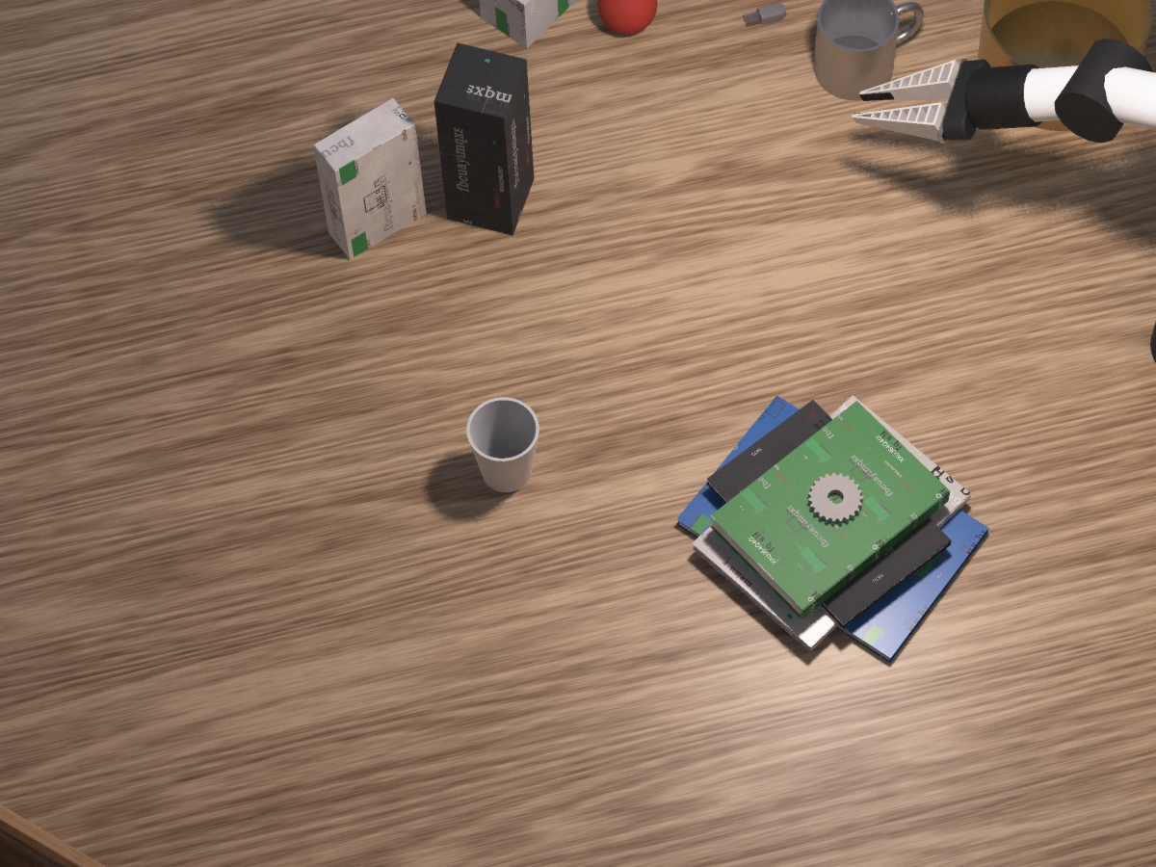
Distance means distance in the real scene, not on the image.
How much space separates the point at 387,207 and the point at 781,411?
0.446 metres

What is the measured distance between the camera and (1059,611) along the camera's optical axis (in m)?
2.818

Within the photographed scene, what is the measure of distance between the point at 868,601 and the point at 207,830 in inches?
25.47

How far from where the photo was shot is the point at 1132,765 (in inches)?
107.99

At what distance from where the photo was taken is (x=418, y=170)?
2969mm

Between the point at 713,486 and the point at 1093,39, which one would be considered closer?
the point at 713,486

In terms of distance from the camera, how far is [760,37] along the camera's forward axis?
10.292 ft

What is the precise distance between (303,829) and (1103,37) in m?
1.182

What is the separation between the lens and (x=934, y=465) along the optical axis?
286.8cm

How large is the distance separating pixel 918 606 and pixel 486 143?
0.608 metres

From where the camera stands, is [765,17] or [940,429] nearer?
[940,429]

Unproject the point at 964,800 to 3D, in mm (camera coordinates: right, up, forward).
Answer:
(354, -335, 2731)

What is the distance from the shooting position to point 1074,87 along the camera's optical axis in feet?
9.057

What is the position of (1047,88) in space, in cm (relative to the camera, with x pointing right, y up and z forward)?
(44.0, 32.3, 279.7)

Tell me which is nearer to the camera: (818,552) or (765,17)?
(818,552)

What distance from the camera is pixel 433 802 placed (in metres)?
2.741

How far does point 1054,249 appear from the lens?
300.6cm
